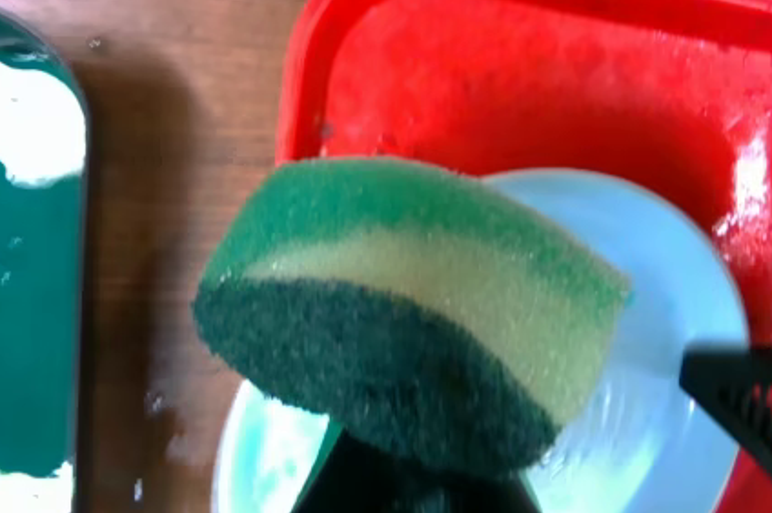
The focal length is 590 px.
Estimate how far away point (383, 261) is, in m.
0.07
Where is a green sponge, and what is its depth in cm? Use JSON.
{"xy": [406, 304], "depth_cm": 6.4}
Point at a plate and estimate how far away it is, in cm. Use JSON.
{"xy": [629, 477], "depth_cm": 23.3}
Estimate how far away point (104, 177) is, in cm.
17.3
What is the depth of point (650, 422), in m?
0.23
